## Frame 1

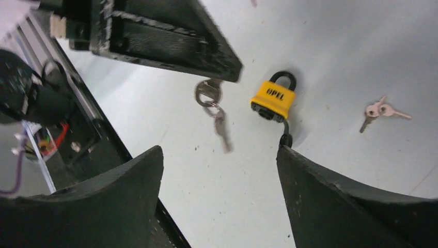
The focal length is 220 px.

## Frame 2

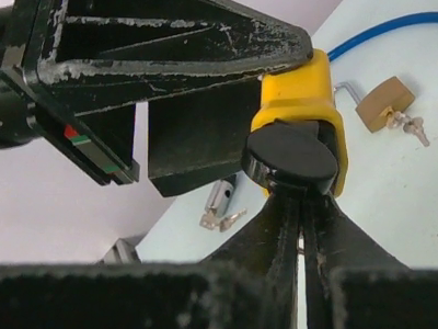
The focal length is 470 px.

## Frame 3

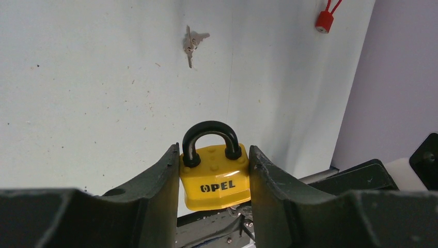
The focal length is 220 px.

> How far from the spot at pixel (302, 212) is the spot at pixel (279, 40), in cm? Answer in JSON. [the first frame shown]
{"estimate_cm": 27.1}
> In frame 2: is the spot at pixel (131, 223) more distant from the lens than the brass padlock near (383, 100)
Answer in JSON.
{"estimate": true}
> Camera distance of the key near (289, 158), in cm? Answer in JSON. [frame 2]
{"estimate_cm": 11.9}
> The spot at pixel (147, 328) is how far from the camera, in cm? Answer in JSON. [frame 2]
{"estimate_cm": 3.4}
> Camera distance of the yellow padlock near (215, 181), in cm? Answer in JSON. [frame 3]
{"estimate_cm": 13.7}
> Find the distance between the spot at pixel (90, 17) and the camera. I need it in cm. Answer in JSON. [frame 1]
{"estimate_cm": 11.7}
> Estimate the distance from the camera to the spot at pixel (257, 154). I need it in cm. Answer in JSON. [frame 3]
{"estimate_cm": 12.5}
